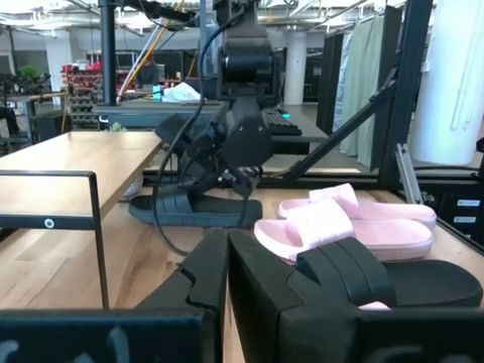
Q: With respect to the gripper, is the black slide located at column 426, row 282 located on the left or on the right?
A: Right.
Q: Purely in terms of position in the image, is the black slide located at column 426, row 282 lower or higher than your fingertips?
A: Lower.
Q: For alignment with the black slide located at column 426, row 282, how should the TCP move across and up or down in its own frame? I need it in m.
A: Right by 0.253 m and down by 0.177 m.
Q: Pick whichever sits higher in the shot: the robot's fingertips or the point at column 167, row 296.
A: The robot's fingertips.
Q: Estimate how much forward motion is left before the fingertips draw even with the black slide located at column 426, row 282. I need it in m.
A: About 0.215 m.
